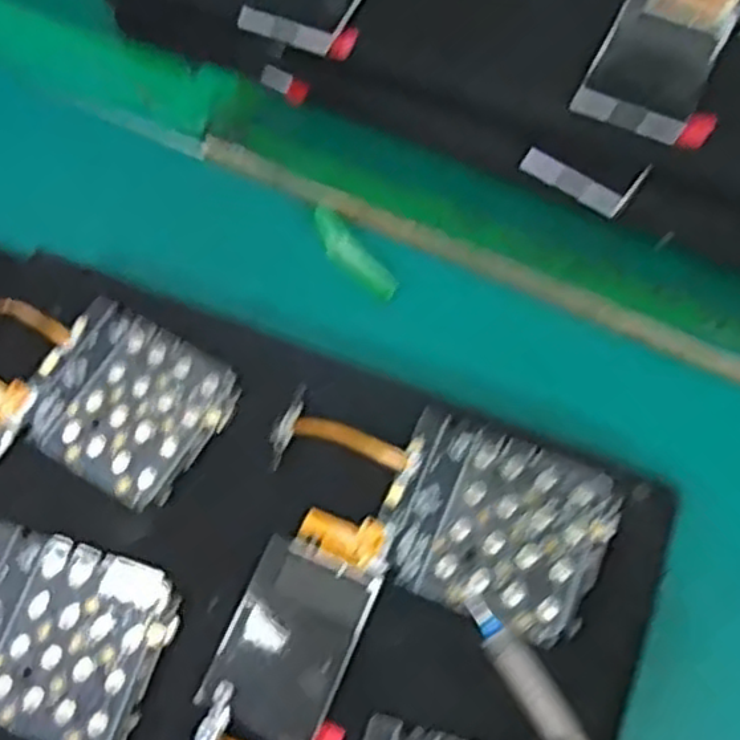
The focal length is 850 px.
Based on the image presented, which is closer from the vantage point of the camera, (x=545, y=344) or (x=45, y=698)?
(x=45, y=698)

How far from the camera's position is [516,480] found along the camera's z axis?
313 millimetres

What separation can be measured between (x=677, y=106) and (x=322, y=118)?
15.3cm

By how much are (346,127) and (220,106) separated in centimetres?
6.5

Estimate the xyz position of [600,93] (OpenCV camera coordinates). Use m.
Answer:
(0.091, -0.110, 0.337)

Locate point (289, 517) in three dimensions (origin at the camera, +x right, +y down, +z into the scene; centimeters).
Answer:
(-3.0, 5.4, 31.3)

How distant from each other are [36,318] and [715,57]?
0.298 metres

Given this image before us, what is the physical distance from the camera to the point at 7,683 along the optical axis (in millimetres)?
297

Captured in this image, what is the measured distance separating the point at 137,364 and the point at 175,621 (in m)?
0.102

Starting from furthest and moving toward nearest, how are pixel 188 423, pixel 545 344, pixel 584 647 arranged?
pixel 545 344 > pixel 188 423 > pixel 584 647

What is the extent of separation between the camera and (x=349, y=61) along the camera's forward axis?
14.26 inches

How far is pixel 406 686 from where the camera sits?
290 millimetres

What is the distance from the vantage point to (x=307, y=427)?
1.066ft

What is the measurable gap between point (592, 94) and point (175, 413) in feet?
0.678

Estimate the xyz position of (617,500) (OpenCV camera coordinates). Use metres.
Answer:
(0.089, 0.047, 0.307)

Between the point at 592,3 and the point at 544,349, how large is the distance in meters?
0.148

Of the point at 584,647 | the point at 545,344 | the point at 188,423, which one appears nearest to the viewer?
the point at 584,647

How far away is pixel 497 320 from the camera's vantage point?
0.368 meters

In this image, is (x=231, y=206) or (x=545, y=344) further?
(x=231, y=206)

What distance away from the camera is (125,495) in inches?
12.64

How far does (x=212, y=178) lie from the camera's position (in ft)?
1.324

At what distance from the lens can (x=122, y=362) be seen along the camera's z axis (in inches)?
13.47

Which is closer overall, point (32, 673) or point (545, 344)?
point (32, 673)
